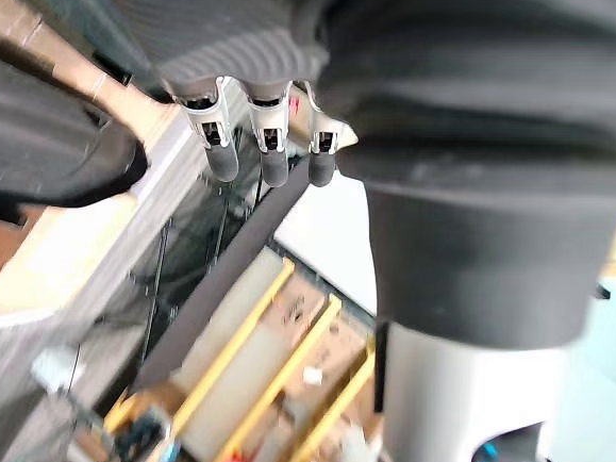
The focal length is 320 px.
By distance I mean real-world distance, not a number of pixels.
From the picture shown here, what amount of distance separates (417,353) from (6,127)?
13.18 inches

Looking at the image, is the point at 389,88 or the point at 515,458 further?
the point at 515,458

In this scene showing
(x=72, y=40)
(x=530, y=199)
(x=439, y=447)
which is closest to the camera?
(x=530, y=199)

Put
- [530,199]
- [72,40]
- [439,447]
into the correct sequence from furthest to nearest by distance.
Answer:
1. [72,40]
2. [439,447]
3. [530,199]

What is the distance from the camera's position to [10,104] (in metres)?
0.243

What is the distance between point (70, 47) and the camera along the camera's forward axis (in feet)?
0.945

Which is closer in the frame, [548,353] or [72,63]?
[548,353]

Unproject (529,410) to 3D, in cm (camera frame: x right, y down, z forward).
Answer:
(4.9, 4.0, 7.1)

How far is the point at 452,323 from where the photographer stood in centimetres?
7.0

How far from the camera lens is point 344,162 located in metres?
0.070

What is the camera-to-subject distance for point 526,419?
0.237 feet

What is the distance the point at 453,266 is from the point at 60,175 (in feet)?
1.322

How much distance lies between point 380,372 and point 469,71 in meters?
0.082

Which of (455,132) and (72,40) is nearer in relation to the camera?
(455,132)

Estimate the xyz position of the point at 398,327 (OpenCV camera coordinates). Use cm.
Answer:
(2.3, 2.4, 8.1)

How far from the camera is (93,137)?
34.5 centimetres

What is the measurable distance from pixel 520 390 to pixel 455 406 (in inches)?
0.55

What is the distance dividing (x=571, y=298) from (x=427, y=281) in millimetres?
27

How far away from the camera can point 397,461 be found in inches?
3.44

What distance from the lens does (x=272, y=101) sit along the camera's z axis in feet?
0.410

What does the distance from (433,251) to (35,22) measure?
0.346 metres

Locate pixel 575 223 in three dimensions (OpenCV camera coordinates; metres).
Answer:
(0.046, -0.001, 0.056)

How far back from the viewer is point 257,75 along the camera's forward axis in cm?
8.7
